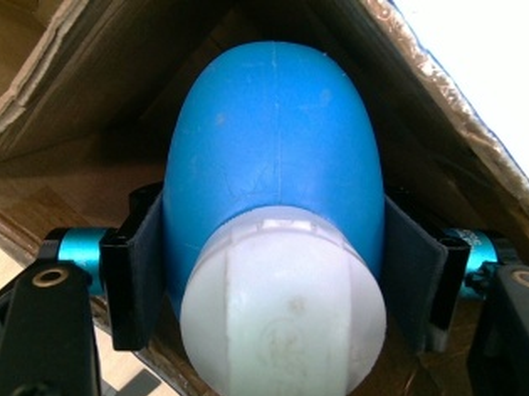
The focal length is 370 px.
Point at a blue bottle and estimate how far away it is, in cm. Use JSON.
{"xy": [272, 188], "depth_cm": 8.1}
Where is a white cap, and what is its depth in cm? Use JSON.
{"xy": [282, 312], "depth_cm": 5.8}
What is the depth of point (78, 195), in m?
0.118
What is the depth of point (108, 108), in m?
0.151
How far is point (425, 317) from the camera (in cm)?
7.9
